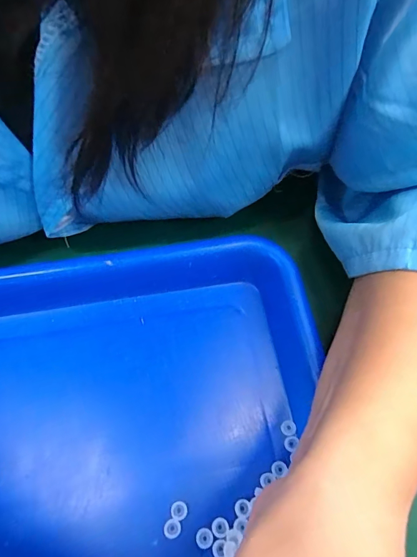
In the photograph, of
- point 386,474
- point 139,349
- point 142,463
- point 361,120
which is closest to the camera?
point 386,474

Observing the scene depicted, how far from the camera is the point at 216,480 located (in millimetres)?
199

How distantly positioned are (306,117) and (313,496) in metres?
0.160

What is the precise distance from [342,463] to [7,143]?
0.193 meters

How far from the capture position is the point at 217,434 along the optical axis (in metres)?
0.210

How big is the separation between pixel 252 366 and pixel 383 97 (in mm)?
148

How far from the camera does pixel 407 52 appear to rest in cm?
15.4

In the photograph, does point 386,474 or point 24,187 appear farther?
point 24,187

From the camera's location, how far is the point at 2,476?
0.667 ft

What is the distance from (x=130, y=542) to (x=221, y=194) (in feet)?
0.604

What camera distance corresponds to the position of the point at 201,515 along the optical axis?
189mm

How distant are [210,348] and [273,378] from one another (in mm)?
40

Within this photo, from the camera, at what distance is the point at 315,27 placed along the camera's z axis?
0.151 m

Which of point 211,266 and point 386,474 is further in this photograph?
point 211,266

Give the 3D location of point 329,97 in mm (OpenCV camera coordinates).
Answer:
(55, -82, 176)

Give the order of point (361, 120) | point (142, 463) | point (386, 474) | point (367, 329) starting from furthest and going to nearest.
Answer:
point (142, 463)
point (361, 120)
point (367, 329)
point (386, 474)

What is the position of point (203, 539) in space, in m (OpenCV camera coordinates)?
(-0.002, 0.122, 0.181)

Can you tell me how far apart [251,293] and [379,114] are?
0.112 m

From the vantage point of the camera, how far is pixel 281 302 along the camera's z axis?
22.0 centimetres

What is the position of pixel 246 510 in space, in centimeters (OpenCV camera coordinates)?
(1.9, 11.2, 18.8)

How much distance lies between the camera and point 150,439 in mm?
211

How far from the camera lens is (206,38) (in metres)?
0.146
